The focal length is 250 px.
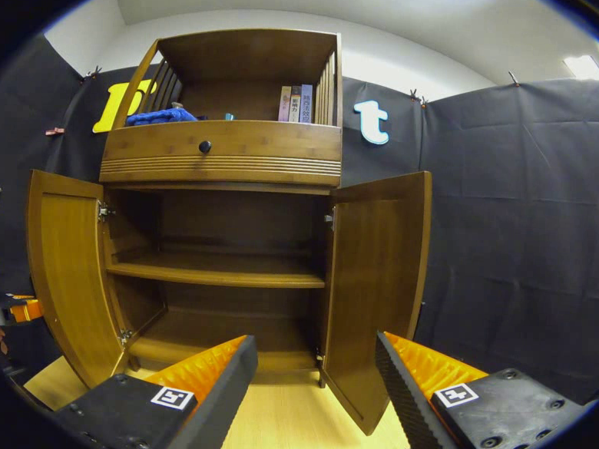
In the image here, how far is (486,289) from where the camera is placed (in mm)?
800

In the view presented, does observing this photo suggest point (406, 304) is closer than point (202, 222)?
Yes

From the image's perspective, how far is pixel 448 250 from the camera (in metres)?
1.020

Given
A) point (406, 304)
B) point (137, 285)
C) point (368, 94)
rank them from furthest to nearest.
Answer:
point (368, 94) → point (137, 285) → point (406, 304)

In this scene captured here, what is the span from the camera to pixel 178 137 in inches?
18.00

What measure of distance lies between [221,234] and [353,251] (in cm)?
57.7

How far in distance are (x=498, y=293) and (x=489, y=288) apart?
0.054 meters

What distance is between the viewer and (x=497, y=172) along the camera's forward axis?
0.800 metres

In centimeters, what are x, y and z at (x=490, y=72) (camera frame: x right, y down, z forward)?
(201.8, -189.8, 154.9)

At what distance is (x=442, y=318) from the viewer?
98.3 cm

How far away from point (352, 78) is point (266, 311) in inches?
55.05

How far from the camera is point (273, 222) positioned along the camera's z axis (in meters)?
0.888

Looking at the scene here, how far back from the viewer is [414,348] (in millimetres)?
108

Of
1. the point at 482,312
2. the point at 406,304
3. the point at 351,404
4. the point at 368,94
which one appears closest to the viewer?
the point at 406,304

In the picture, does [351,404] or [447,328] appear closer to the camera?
[351,404]

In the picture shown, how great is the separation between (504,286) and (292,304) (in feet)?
2.933

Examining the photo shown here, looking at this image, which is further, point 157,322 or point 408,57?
point 408,57

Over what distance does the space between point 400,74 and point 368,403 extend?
6.019 ft

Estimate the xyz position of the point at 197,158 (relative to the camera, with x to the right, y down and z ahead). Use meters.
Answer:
(-0.212, -0.155, 0.464)

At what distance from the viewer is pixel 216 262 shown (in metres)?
0.672

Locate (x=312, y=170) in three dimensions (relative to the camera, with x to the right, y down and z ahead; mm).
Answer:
(25, -126, 495)

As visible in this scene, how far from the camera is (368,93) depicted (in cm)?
114.5

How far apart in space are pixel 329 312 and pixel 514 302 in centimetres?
81.9
